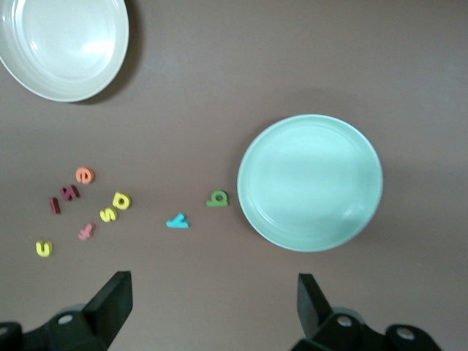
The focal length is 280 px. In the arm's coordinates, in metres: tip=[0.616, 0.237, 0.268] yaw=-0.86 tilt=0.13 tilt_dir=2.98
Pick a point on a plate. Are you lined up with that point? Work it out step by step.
Plate: pixel (311, 178)
Where the gripper would land: (244, 183)
Gap right in the picture: about 0.098 m
Gap up in the picture: about 0.003 m
Picture right, in the arm's axes = (cos(yaw), sin(yaw)) = (cos(-0.86), sin(-0.86)) = (0.652, -0.758)
Picture up, in the arm's axes = (-sin(yaw), cos(yaw)) = (0.758, 0.652)
Move = gap right * picture right + gap up * picture up = 0.098 * (0.652, -0.758) + 0.003 * (0.758, 0.652) = (0.066, -0.072) m
Goal = tip + move = (0.616, 0.237) + (0.066, -0.072) = (0.682, 0.165) m
Length of the move = sqrt(0.066^2 + (-0.072)^2) = 0.098 m
Lined up (within 0.02 m)? 0.098 >= 0.02, so no
